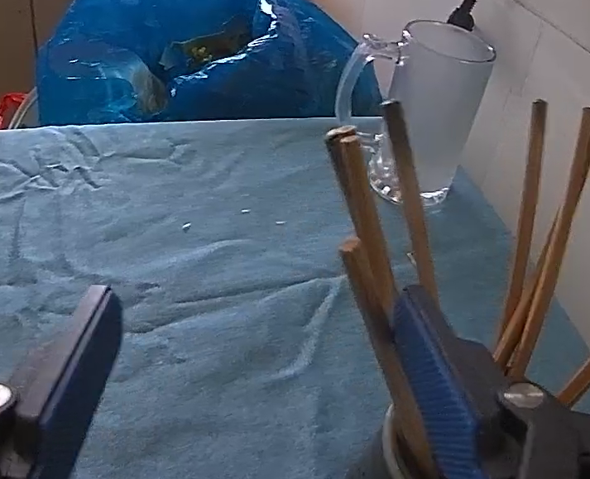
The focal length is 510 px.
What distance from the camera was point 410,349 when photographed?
0.362 ft

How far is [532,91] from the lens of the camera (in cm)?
52.2

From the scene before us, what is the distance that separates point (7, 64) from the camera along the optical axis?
47.48 inches

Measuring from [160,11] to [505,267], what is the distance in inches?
21.82

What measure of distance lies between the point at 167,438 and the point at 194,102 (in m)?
0.369

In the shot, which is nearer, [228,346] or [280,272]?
[228,346]

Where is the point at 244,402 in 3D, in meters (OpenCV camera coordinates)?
(-0.029, 0.099, 0.296)

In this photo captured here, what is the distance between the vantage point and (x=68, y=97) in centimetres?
58.3

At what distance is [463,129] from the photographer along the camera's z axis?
0.407 m

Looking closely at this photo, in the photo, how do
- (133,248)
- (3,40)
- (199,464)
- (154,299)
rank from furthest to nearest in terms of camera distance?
(3,40)
(133,248)
(154,299)
(199,464)

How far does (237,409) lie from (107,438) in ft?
0.257

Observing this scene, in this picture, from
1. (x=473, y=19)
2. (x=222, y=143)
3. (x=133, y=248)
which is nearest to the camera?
(x=133, y=248)

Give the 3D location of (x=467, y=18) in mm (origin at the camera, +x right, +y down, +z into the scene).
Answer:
(224, -272, 576)

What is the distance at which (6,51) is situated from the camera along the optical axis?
117.8 cm

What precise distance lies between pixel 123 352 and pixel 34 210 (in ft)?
0.498

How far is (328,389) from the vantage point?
12.28 inches

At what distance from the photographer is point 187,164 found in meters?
0.440

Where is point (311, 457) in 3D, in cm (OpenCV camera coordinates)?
(1.1, 12.8, 27.7)

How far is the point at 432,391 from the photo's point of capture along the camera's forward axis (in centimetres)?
9.4

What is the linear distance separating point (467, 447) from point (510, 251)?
1.293ft

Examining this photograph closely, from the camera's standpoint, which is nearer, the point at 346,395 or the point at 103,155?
the point at 346,395

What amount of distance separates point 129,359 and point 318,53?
1.554ft

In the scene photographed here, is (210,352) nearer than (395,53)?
Yes
